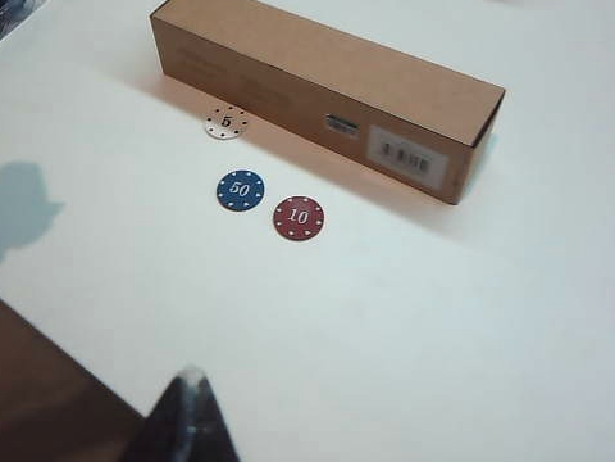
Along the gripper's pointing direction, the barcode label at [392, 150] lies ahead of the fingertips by 0.314 metres.
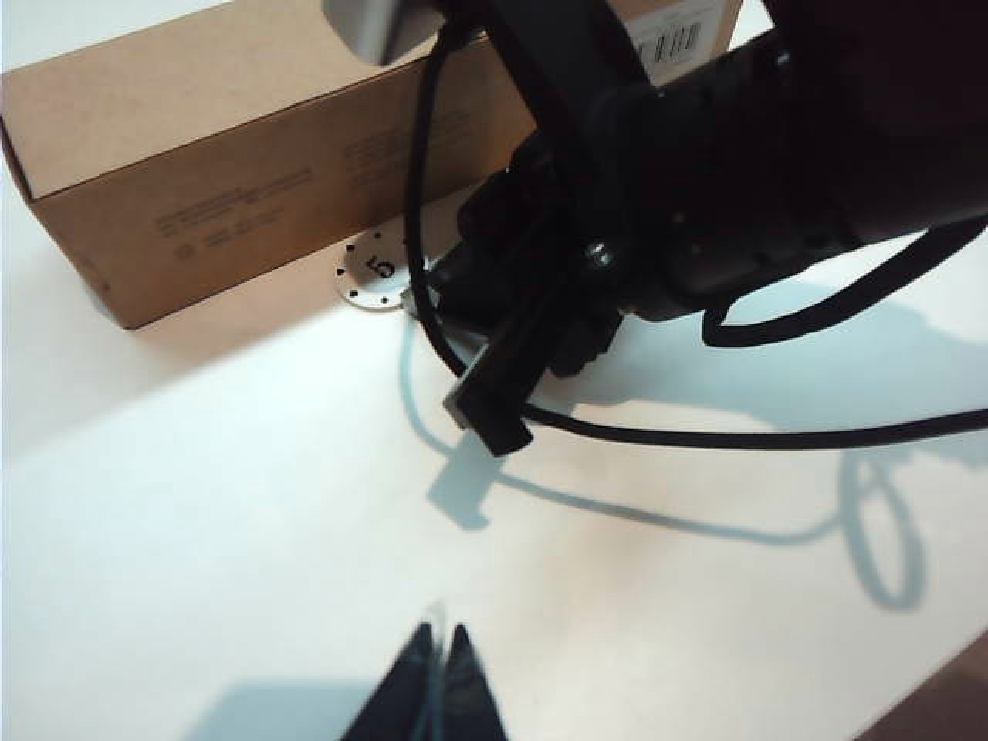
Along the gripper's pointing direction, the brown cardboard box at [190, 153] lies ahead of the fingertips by 0.161 metres.
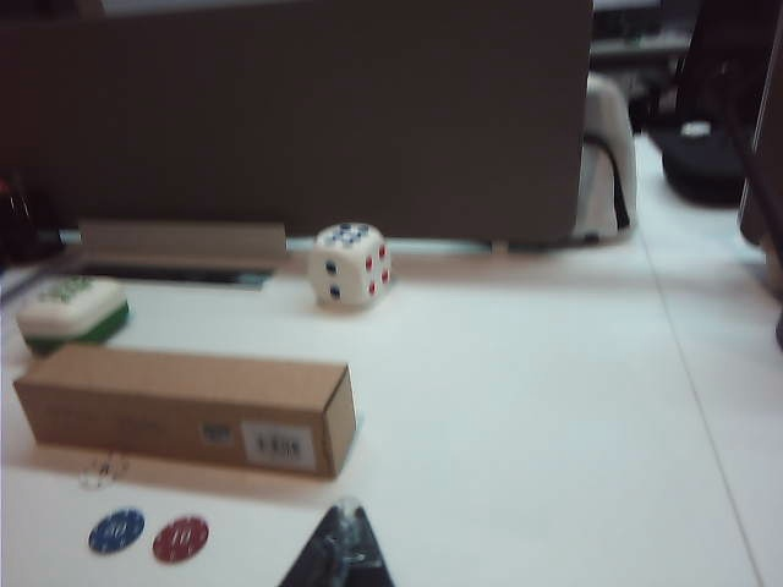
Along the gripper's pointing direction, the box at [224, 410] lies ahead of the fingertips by 0.262 metres.
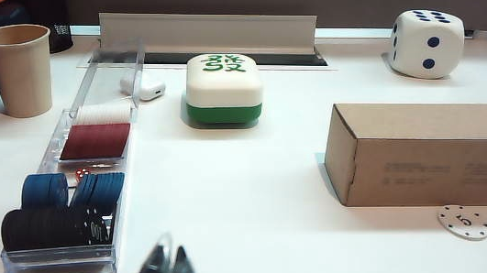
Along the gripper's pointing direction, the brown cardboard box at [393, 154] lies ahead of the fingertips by 0.209 metres.
